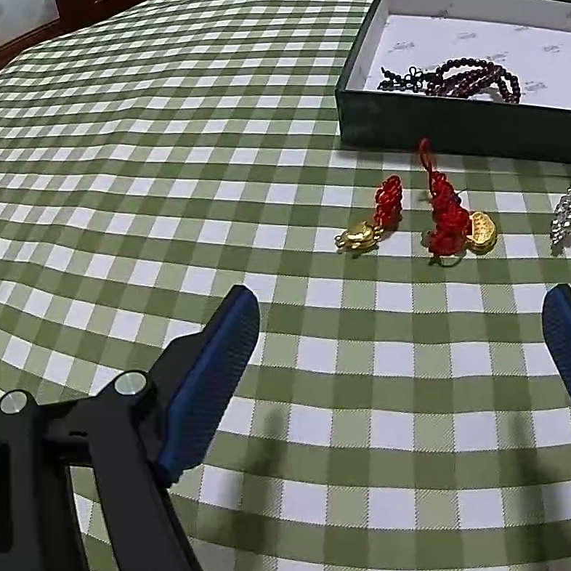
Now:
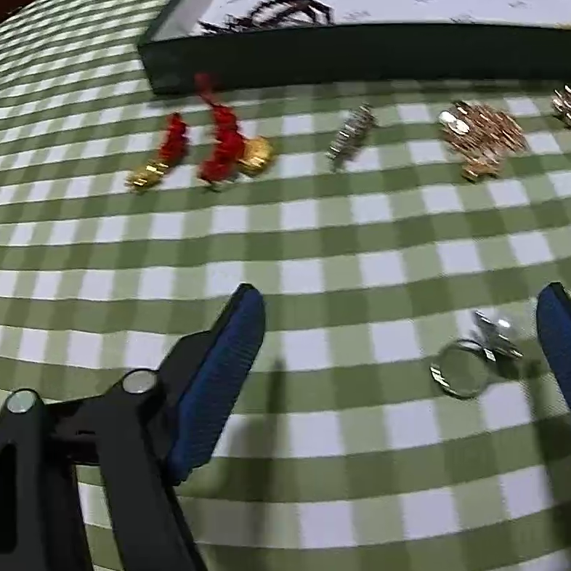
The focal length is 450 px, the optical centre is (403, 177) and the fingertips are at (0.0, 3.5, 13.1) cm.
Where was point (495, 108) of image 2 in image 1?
out of view
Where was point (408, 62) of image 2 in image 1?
out of view
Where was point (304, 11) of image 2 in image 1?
[496, 80]
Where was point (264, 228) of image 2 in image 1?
[499, 309]
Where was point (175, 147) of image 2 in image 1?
[392, 211]
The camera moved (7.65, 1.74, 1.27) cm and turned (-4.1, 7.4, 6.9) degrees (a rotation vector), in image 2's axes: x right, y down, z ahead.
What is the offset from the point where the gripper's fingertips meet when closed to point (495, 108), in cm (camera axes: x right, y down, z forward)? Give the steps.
Match in image 1: out of view, so can't triangulate
Depth by eye ≈ 22.8 cm
Right of the camera ≈ 4.8 cm
Down from the camera ≈ -3.6 cm
Offset = (right, down, depth) - fingertips = (4.8, -3.6, 22.8) - (0.0, 3.5, 13.1) = (4.8, -7.1, 9.7) cm
Between the fingers? no
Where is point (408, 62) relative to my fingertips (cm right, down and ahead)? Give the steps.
Match in image 1: out of view, so can't triangulate
Depth by eye ≈ 23.4 cm
Right of the camera = (x - centre x) × depth / focal length = (408 - 403) × 23.4 / 450 = 0.3 cm
Down from the camera = (y - centre y) × depth / focal length = (62 - 177) × 23.4 / 450 = -6.0 cm
Offset = (right, down, depth) - fingertips = (0.3, -6.0, 23.4) - (0.0, 3.5, 13.1) = (0.3, -9.5, 10.3) cm
Between the fingers? no
